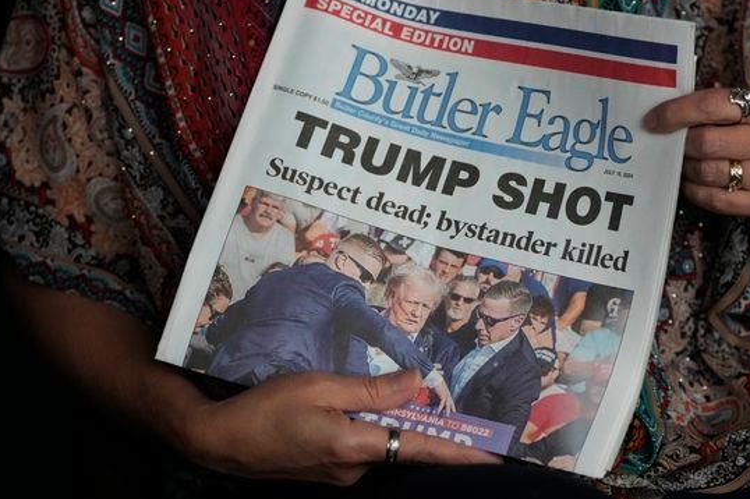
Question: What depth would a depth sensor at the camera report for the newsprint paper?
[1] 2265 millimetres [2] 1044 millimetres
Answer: [2]

